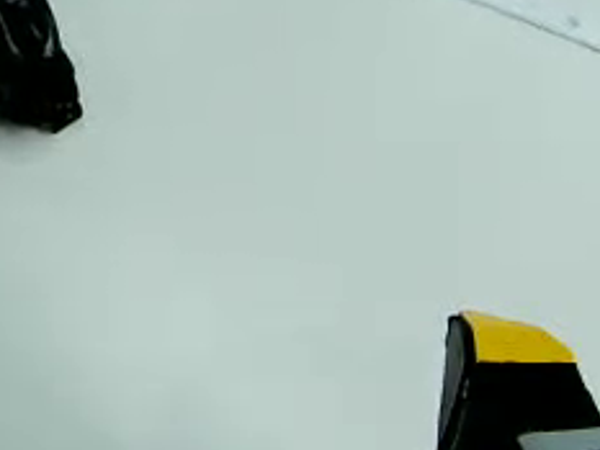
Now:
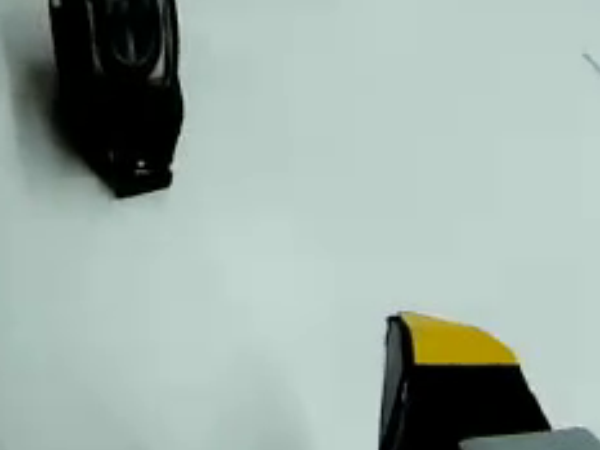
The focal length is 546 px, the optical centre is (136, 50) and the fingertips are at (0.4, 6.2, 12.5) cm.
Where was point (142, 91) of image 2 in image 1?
[42, 62]
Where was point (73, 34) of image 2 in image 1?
out of view
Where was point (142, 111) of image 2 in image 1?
[47, 75]
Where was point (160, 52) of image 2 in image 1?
[49, 30]
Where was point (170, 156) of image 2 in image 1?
[76, 94]
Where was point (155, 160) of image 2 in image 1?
[68, 99]
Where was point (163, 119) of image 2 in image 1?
[63, 74]
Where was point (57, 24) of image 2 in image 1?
out of view
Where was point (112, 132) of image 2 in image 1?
[35, 91]
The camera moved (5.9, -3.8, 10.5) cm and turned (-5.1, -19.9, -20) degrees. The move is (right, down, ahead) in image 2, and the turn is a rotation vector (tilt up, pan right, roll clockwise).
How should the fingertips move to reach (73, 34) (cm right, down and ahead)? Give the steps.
Same point in image 1: out of view, so can't triangulate
Depth by eye ≈ 21.5 cm
Right of the camera = (x − centre x) × depth ÷ focal length = (73 − 136) × 21.5 ÷ 546 = -2.5 cm
Down from the camera = (y − centre y) × depth ÷ focal length = (34 − 50) × 21.5 ÷ 546 = -0.6 cm
From the fingertips = (right, down, depth) − fingertips = (-2.5, -0.6, 21.5) − (0.4, 6.2, 12.5) = (-2.9, -6.8, 9.0) cm
Would closing now pinch that exact spot? no
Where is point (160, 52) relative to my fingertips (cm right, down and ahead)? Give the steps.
Same point in image 1: (49, 30)
Lens distortion: small
Without the rotation = (49, 30) rotated by (5.1, 19.9, 20) degrees = (258, -14)
Disparity in x = 258 − 160 = 98 px
Pixels from centre = 258 − 136 = 122 px
Depth = (focal length × move right − pixels from centre × move ahead) ÷ disparity = (546 × 5.9 − 122 × 10.5) ÷ 98 = (3221.4 − 1281) ÷ 98 = 1940.4 ÷ 98 = 19.8 cm
Right of the camera = (x − centre x) × depth ÷ focal length = (160 − 136) × 19.8 ÷ 546 = 0.9 cm
Down from the camera = (y − centre y) × depth ÷ focal length = (52 − 50) × 19.8 ÷ 546 = 0.1 cm
From the fingertips = (right, down, depth) − fingertips = (0.9, 0.1, 19.8) − (0.4, 6.2, 12.5) = (0.5, -6.1, 7.3) cm
Would closing now pinch that exact spot? no
